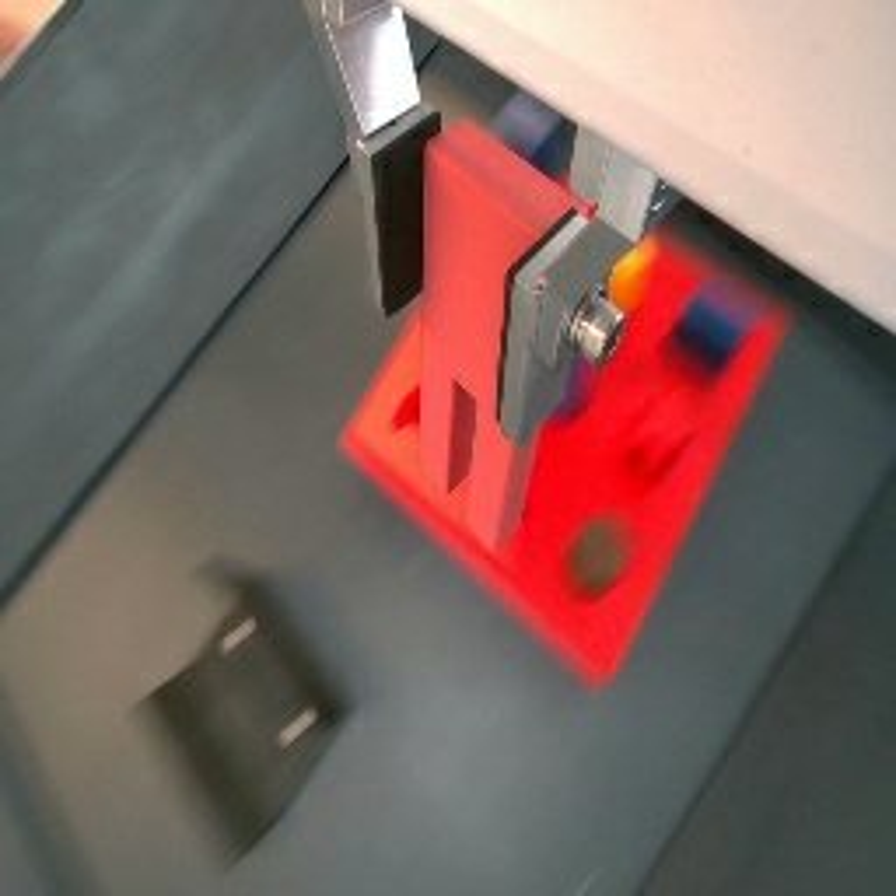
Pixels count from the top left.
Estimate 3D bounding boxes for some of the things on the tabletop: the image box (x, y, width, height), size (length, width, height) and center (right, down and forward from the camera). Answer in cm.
- black plastic part: [150, 574, 190, 280], [11.7, 10.8, 6.1], [-15.3, 14.5, 40.7] cm

